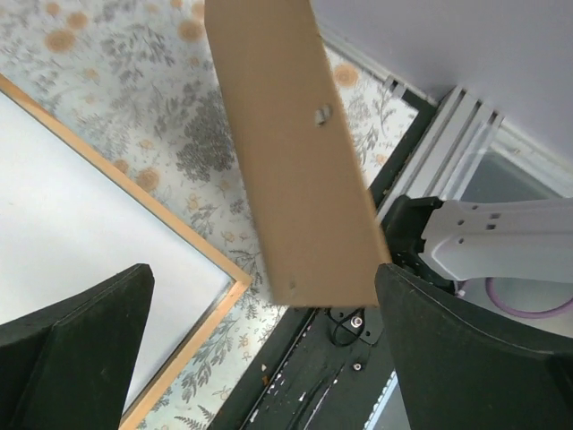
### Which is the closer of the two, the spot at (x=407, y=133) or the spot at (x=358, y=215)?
the spot at (x=358, y=215)

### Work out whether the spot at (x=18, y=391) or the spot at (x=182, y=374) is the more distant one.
the spot at (x=182, y=374)

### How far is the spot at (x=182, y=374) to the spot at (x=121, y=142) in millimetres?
302 mm

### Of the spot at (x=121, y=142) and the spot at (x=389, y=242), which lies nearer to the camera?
the spot at (x=389, y=242)

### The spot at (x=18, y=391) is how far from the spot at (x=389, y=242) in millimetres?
365 mm

